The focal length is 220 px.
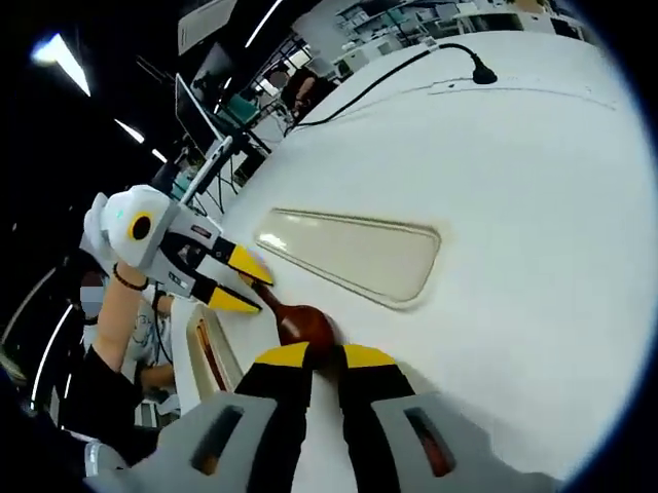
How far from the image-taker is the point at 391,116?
0.816 feet

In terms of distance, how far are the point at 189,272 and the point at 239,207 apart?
0.293 meters

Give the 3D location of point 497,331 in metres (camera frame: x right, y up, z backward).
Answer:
(0.081, -0.040, -0.073)

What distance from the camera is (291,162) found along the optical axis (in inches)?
15.13

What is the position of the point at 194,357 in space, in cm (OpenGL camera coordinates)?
(-16.1, -13.6, -20.5)

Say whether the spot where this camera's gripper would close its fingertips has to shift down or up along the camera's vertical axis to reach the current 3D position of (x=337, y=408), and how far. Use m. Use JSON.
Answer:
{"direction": "down", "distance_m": 0.039}

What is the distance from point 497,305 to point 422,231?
70mm

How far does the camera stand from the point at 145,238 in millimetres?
151

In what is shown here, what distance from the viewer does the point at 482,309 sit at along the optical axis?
0.084m

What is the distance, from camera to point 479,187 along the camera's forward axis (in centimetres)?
11.7

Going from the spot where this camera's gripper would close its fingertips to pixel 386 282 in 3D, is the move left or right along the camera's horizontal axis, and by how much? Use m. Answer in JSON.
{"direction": "right", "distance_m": 0.026}

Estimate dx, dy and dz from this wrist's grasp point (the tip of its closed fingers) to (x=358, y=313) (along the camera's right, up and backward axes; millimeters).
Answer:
(9, 13, -4)

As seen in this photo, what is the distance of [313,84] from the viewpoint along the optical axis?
170.1cm

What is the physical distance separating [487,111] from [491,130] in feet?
0.134

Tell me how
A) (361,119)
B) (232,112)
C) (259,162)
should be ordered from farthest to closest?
1. (232,112)
2. (259,162)
3. (361,119)

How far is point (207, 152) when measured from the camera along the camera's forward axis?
23.69 inches

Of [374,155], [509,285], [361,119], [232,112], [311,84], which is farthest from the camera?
[311,84]

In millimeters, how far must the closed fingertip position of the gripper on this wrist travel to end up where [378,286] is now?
38

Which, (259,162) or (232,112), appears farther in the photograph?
(232,112)

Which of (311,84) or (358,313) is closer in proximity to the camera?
(358,313)

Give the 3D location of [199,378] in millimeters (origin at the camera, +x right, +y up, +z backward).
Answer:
(-139, -145, -176)

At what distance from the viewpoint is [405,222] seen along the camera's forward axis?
5.61 inches

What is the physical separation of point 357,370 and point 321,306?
0.260 feet

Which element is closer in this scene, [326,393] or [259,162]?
[326,393]

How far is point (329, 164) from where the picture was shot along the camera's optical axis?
0.274 meters

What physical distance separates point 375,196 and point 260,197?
0.874ft

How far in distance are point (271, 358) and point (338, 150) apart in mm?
276
